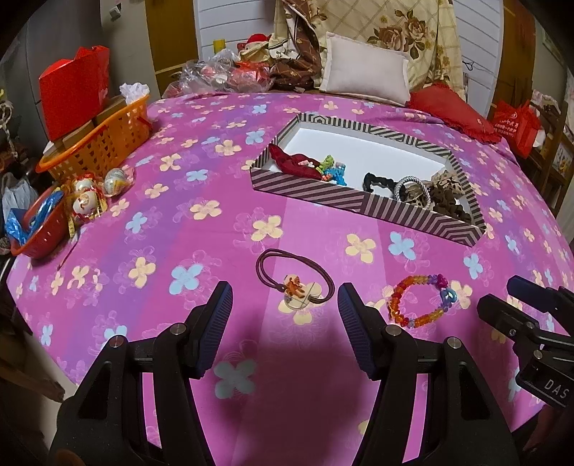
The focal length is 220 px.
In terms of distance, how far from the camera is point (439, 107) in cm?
58.0

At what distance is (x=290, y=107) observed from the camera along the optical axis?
1.734 feet

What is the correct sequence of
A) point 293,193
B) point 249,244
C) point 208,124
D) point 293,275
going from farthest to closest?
point 208,124
point 293,193
point 249,244
point 293,275

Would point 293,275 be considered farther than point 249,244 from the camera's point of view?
No

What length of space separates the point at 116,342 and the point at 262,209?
0.228m

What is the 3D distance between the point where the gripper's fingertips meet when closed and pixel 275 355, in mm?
74

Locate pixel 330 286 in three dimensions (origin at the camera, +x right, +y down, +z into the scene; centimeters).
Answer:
(4.5, 5.0, 20.4)

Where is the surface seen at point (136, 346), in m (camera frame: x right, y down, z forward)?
(-0.060, 0.045, 0.067)

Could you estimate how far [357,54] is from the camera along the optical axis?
70.9 cm

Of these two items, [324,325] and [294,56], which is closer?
[324,325]

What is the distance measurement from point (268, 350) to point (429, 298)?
16.8 cm

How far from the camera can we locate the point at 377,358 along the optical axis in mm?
64

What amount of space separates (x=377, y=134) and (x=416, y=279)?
0.306 meters

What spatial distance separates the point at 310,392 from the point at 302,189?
0.219m

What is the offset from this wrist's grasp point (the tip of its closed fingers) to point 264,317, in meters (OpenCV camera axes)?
(-0.017, 0.038, 0.056)

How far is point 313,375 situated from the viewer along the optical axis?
0.498ft

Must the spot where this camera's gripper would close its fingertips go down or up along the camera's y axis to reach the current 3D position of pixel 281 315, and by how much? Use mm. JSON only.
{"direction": "down", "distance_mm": 37}

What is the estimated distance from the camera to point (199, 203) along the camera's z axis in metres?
0.284

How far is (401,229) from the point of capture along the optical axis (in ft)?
0.815

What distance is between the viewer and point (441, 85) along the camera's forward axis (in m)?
0.664

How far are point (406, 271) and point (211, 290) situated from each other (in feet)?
0.670

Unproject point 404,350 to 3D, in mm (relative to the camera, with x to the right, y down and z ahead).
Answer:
(43, 41, 62)

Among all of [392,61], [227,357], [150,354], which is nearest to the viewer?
[150,354]

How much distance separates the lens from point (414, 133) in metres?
0.455

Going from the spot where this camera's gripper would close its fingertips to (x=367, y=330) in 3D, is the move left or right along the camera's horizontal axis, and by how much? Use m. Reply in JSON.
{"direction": "right", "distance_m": 0.033}

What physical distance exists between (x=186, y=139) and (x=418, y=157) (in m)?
0.493
